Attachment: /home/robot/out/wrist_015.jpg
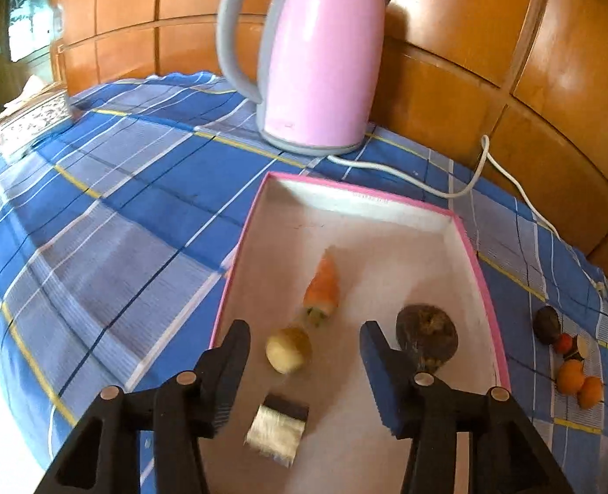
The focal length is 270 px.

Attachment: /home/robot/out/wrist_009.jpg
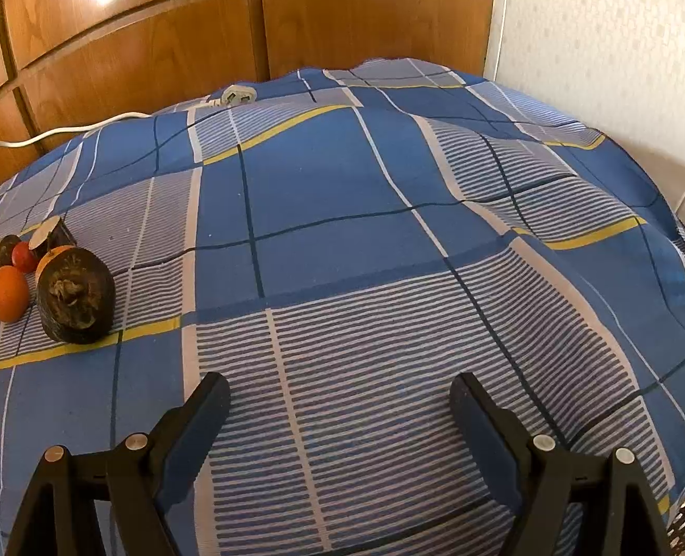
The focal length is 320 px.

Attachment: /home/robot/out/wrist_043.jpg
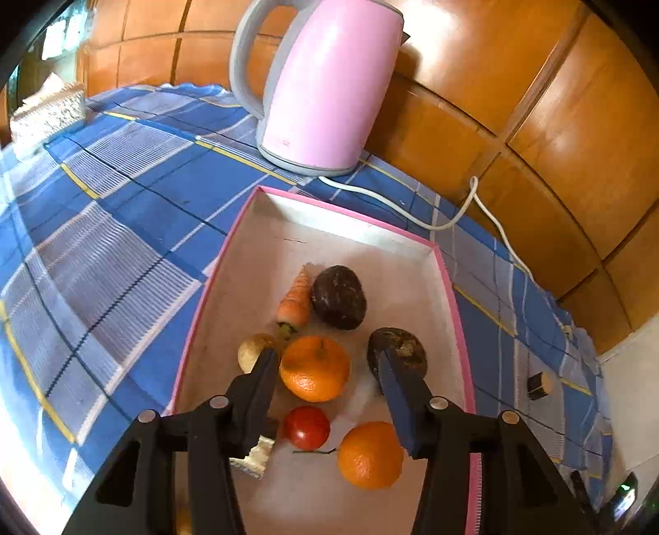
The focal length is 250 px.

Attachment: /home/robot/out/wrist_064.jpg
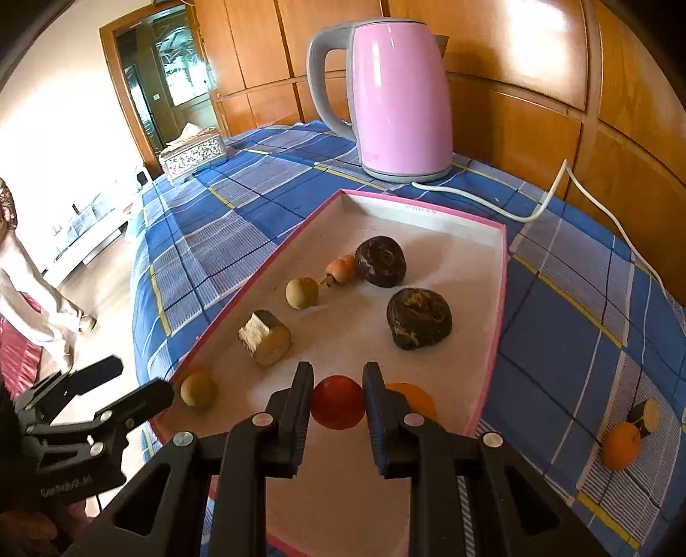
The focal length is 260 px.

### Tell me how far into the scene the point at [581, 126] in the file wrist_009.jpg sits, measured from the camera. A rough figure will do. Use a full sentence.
Along the camera's viewing axis, the point at [581, 126] in the file wrist_009.jpg is 29 cm out.

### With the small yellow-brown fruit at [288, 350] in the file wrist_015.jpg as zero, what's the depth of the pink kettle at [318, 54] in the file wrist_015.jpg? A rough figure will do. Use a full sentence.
Relative to the small yellow-brown fruit at [288, 350] in the file wrist_015.jpg, the pink kettle at [318, 54] in the file wrist_015.jpg is further back by 8 cm.

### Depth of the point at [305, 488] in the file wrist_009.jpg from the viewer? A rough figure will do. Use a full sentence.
The estimated depth of the point at [305, 488] in the file wrist_009.jpg from the camera is 9 cm.

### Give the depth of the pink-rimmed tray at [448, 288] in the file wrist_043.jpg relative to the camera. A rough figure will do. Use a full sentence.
The pink-rimmed tray at [448, 288] in the file wrist_043.jpg appears at a camera distance of 21 cm.

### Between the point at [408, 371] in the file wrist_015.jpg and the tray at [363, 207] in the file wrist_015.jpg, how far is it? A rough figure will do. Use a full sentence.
A string stretched from the tray at [363, 207] in the file wrist_015.jpg to the point at [408, 371] in the file wrist_015.jpg would measure 18 cm.

